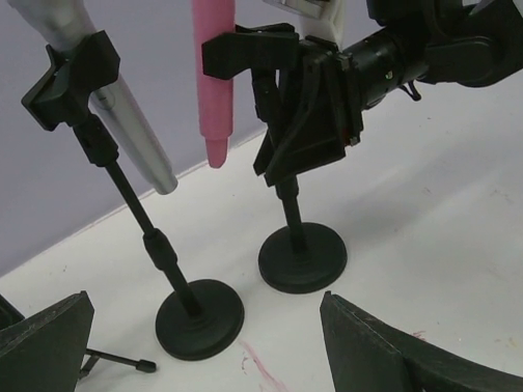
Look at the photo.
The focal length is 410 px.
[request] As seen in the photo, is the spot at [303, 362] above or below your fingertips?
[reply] Below.
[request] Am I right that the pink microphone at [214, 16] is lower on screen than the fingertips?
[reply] No.
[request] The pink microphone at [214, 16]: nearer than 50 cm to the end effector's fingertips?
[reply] Yes.
